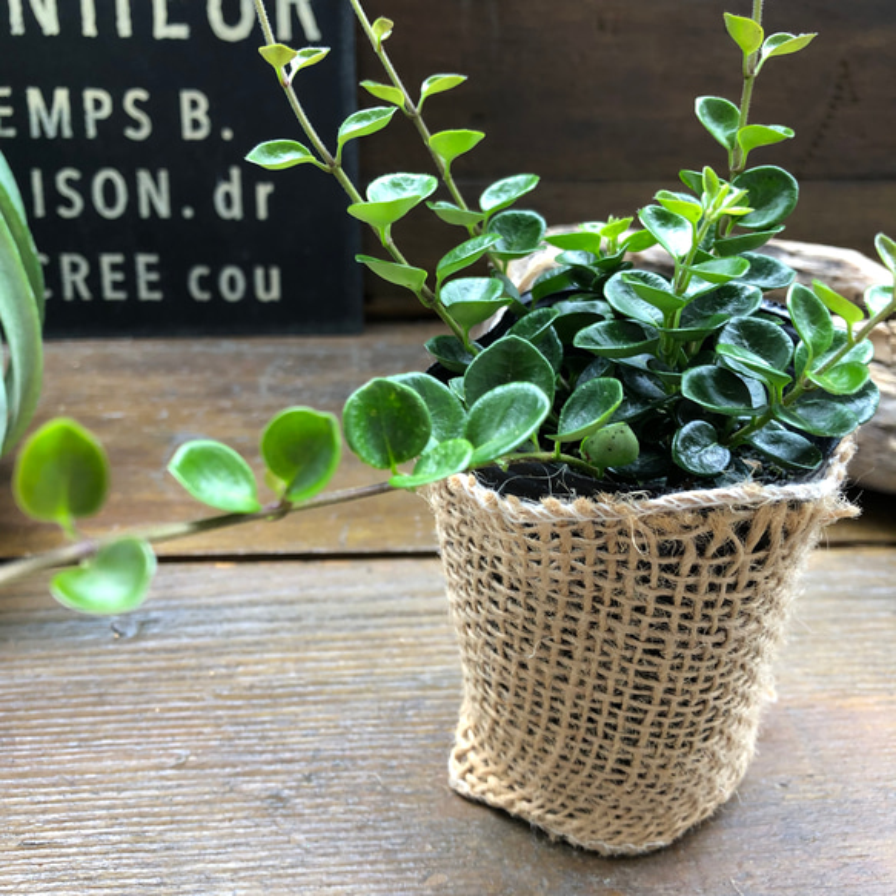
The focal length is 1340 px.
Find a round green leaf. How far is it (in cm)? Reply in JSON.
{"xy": [60, 474], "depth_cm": 28.4}
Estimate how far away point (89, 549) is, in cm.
28.8
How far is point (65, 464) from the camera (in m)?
0.28
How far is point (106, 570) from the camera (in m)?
0.29
